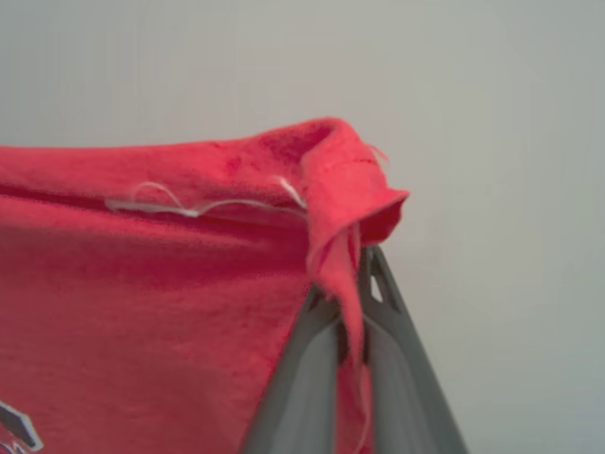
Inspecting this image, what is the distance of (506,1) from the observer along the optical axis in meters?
0.29

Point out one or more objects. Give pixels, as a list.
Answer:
- garment [70, 287]

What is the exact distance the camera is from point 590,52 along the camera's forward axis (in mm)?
293

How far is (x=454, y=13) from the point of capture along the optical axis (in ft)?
0.99

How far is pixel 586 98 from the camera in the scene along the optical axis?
1.005 ft

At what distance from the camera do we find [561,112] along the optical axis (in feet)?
1.03

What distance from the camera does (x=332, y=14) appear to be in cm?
32.0

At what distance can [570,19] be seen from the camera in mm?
288
